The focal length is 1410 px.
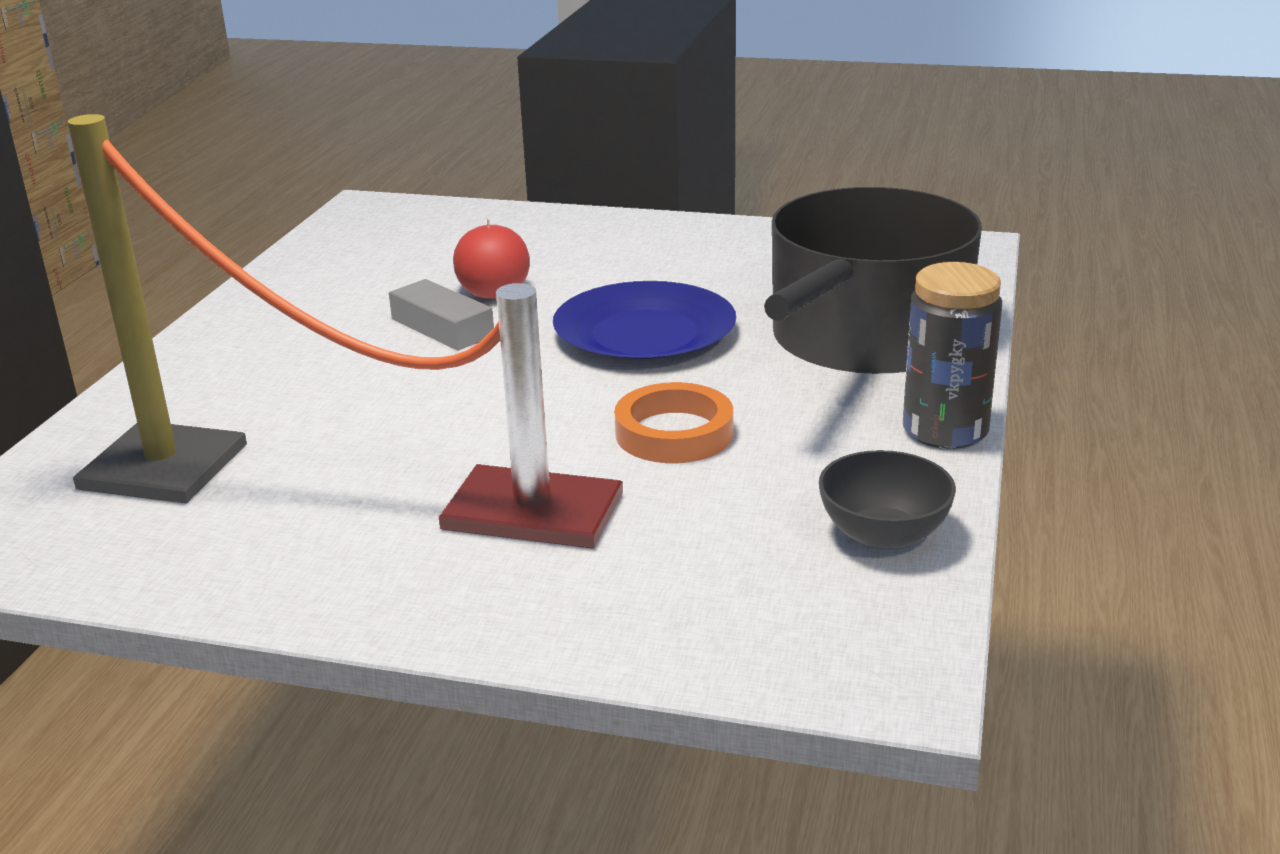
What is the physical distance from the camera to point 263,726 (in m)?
2.265

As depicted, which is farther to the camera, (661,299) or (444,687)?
(661,299)

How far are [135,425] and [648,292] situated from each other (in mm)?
529

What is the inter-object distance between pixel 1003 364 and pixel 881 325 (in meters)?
0.131

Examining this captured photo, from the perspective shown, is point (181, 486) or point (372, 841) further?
point (372, 841)

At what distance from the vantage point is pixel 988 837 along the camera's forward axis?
2012 mm

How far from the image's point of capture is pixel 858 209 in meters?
1.457

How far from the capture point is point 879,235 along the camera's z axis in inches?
57.79

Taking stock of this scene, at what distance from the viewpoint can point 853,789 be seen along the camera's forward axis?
2103 mm

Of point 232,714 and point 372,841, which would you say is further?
point 232,714

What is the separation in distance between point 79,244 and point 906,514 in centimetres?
336.2

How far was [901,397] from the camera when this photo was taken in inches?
50.81

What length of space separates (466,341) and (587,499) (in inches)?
13.45

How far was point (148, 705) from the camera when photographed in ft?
7.606

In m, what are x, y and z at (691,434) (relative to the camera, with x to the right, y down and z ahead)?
(0.043, 0.006, 1.193)

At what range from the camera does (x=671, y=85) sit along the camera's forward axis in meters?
2.755

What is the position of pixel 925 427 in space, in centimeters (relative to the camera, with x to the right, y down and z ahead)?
(24.2, 0.0, 119.9)
